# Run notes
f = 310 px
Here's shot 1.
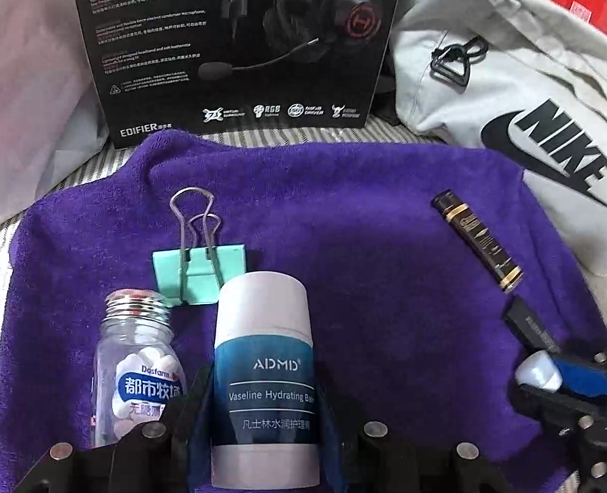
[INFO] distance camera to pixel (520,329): 6 in
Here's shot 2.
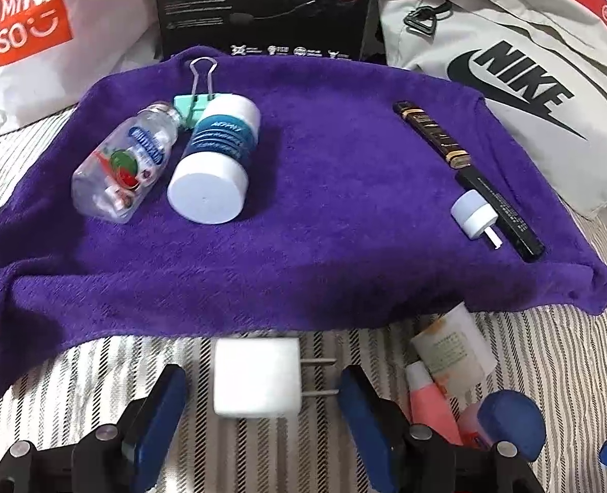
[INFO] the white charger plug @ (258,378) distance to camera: 4 in
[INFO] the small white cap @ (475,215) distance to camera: 6 in
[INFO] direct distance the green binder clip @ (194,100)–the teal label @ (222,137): 3 in
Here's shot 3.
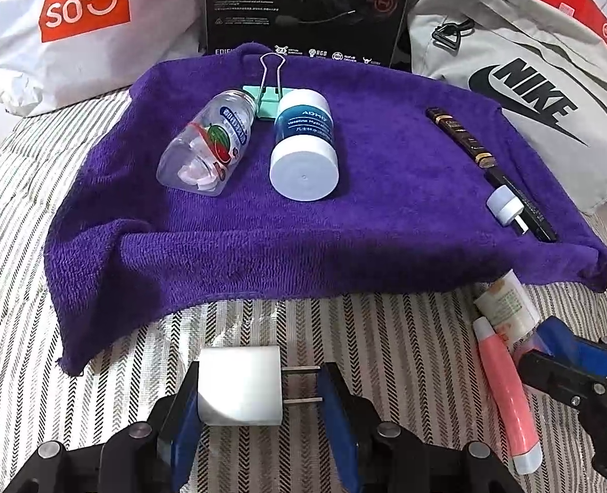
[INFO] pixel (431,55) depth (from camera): 12 in
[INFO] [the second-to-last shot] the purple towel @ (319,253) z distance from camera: 6 in
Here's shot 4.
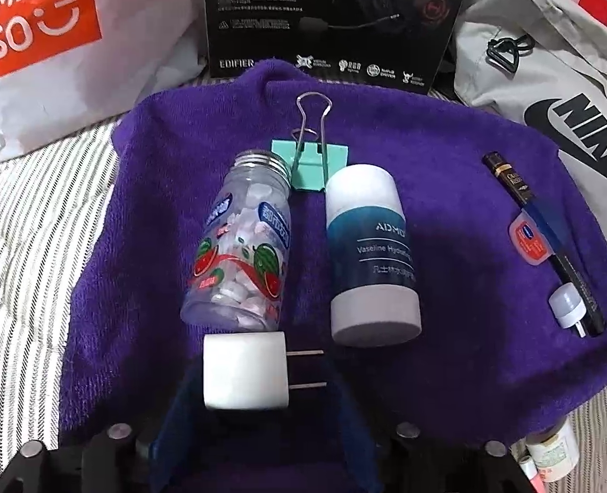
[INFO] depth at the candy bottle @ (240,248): 4 in
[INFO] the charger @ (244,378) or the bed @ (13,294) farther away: the bed
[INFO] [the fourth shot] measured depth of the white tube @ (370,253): 5 in
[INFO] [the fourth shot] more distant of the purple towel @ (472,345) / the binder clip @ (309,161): the binder clip
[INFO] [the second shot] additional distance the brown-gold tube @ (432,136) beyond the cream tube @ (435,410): 5 in
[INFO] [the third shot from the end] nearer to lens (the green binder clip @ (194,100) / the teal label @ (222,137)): the teal label
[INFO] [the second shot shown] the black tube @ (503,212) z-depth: 7 in
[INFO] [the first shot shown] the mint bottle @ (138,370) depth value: 3 in
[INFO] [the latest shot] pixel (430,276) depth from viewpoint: 6 in
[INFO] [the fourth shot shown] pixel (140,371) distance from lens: 4 in
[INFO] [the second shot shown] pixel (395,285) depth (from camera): 4 in
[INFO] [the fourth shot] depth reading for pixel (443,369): 5 in
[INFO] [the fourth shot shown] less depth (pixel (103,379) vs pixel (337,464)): pixel (103,379)
